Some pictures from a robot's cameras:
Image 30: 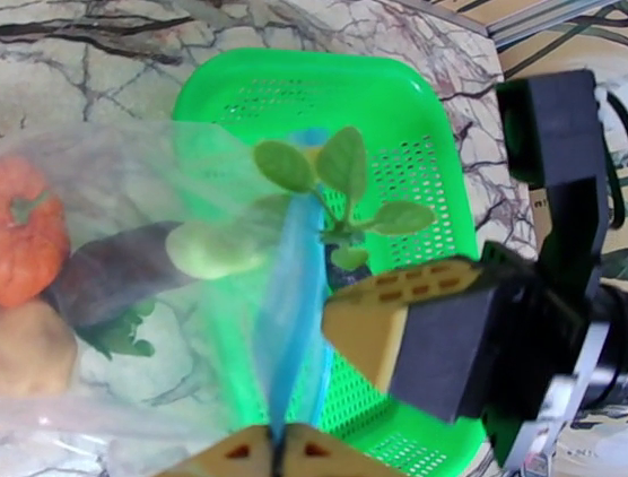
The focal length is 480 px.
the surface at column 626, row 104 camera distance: 59.8 cm
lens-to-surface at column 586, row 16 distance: 61.1 cm
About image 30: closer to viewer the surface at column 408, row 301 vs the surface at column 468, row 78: The surface at column 408, row 301
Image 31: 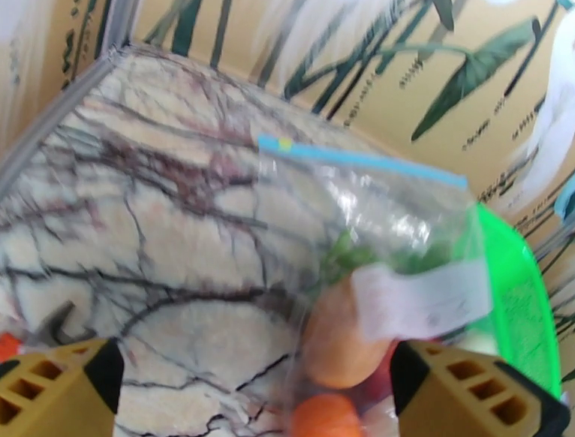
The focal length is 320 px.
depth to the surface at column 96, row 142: 27.4 cm
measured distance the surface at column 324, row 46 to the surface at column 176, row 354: 41.1 cm
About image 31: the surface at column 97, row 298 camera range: 19.2 cm
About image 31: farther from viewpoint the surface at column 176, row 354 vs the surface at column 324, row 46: The surface at column 324, row 46
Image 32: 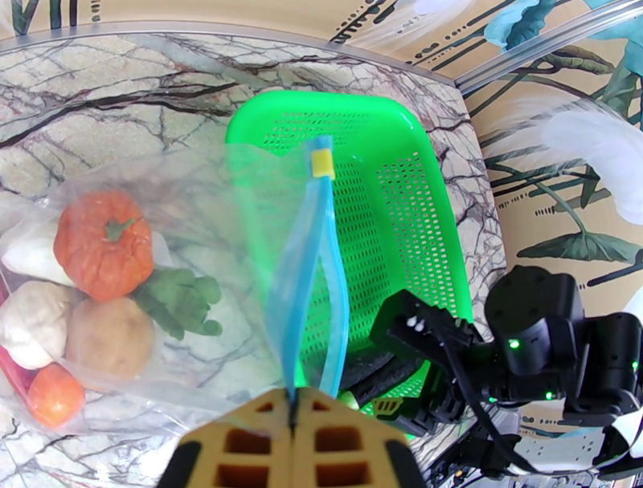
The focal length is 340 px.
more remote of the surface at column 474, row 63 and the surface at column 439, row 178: The surface at column 474, row 63
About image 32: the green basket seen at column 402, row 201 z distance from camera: 43.6 cm
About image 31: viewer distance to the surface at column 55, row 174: 23.1 cm
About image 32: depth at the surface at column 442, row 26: 45.7 cm
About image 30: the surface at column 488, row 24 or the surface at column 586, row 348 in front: The surface at column 586, row 348
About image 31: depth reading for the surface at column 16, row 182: 20.0 cm
